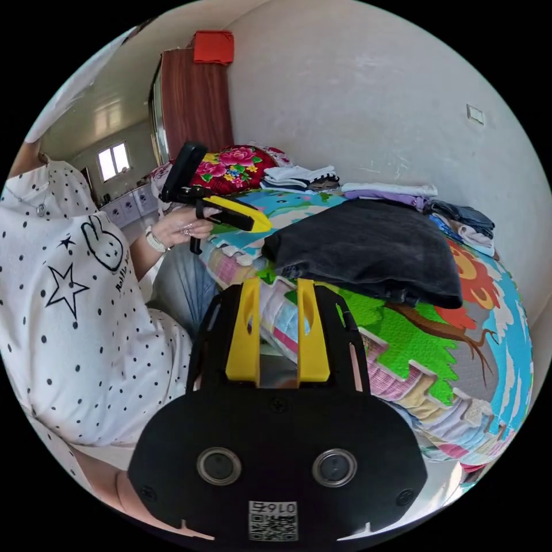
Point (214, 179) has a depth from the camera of 29.5 in.
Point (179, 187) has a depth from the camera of 8.8 in.
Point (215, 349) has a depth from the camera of 2.7 in.
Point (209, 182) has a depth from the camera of 28.8 in.
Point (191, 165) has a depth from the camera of 8.0 in.
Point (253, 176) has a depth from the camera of 34.4 in.
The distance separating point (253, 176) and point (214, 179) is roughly 9.7 in.
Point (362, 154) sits 28.1 in from the camera.
